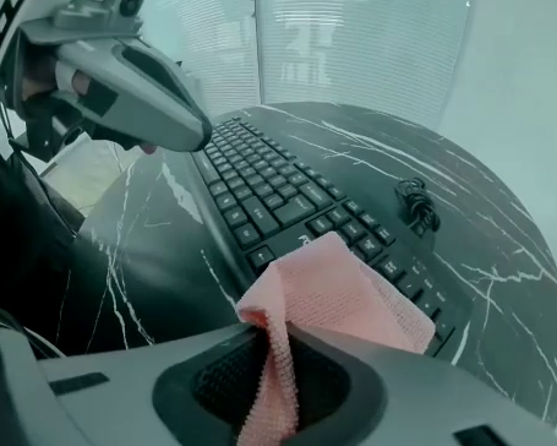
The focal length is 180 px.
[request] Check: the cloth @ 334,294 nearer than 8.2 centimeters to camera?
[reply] Nope.
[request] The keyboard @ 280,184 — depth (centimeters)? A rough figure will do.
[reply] 19 centimeters.
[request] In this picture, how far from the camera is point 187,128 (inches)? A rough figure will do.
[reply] 4 inches.
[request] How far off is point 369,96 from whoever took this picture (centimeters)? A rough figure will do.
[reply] 87 centimeters.
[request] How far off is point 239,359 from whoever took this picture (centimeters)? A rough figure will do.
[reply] 7 centimeters.
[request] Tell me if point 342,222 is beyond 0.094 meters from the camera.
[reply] Yep.
